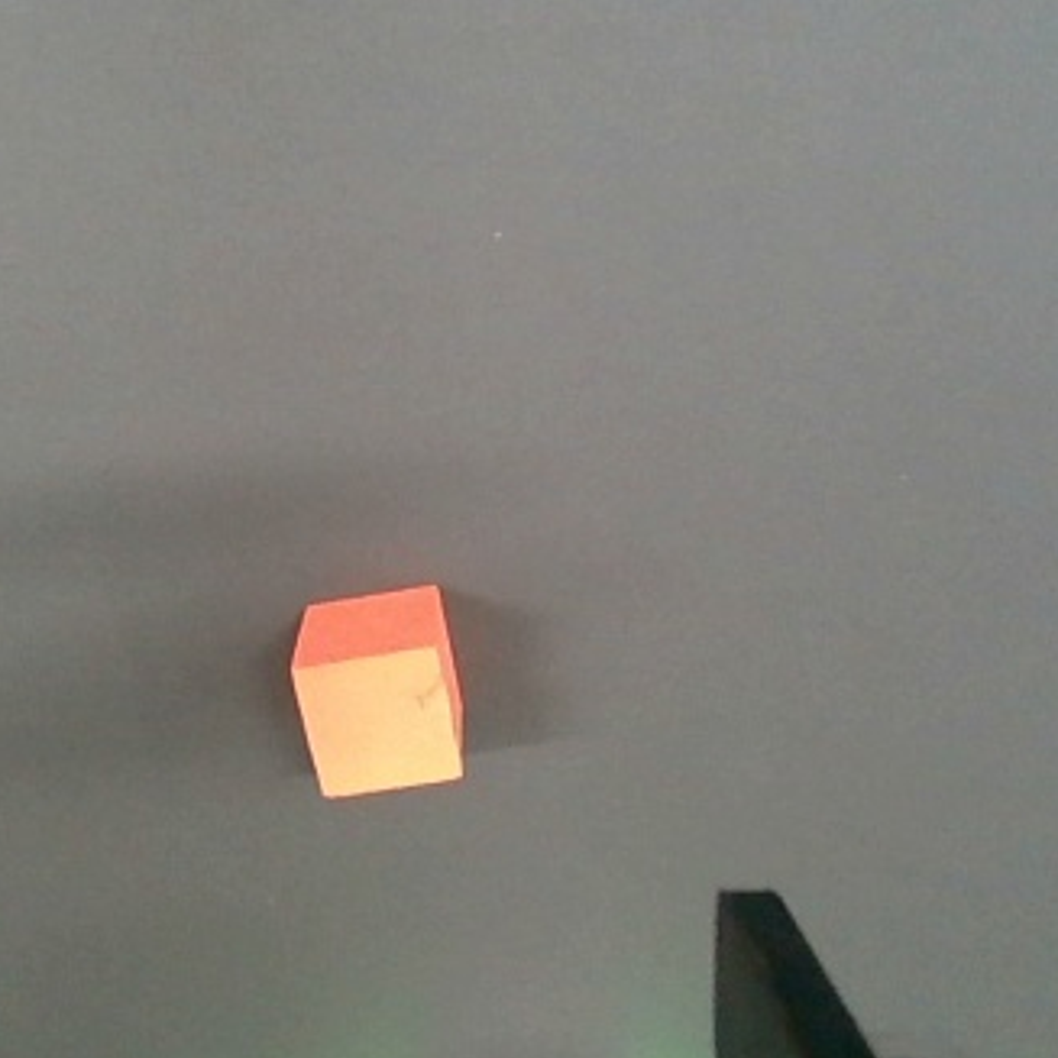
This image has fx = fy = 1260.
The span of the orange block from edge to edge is 63 millimeters.
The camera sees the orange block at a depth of 505 millimeters.
